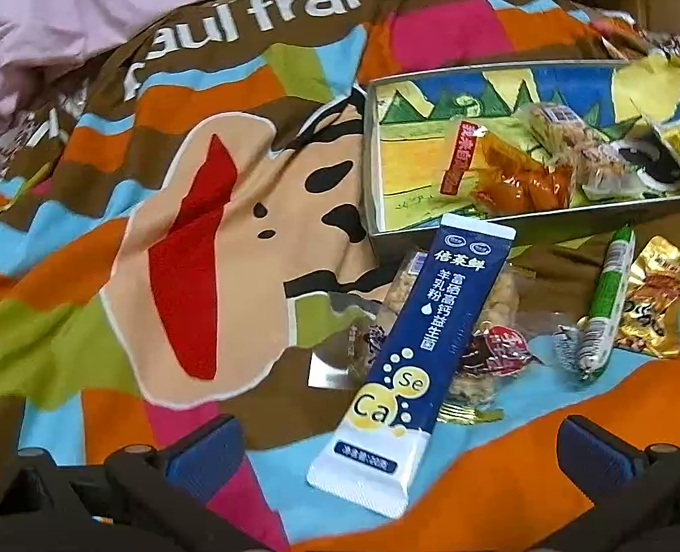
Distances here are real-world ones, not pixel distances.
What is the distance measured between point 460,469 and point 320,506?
5.9 centimetres

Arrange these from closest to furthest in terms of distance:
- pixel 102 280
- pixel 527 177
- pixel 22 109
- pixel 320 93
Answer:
pixel 102 280
pixel 527 177
pixel 320 93
pixel 22 109

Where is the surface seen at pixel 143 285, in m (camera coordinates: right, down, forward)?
(-0.125, 0.005, 0.296)

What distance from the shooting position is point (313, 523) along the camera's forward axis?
0.17 meters

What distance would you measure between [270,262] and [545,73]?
1.168ft

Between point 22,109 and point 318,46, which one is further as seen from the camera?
point 22,109

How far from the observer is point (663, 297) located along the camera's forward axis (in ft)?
0.81

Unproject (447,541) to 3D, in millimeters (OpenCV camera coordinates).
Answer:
(36, 95, 154)

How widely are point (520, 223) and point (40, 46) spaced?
712mm

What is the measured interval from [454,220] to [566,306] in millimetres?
85

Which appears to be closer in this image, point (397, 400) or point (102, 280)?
point (397, 400)

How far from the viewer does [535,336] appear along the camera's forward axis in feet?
0.82

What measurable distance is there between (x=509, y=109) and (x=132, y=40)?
1.592ft

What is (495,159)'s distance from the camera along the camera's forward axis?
339mm

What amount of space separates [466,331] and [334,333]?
0.08m

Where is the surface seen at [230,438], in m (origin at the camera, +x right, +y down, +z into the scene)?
(-0.030, 0.042, 0.123)

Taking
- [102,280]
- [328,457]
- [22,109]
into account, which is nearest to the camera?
[328,457]

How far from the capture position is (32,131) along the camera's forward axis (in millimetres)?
534

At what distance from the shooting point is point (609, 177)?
321 mm

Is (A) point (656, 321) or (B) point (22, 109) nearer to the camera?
(A) point (656, 321)

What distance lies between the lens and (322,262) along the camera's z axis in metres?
0.34

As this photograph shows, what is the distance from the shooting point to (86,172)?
1.308 ft

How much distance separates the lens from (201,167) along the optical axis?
1.342ft
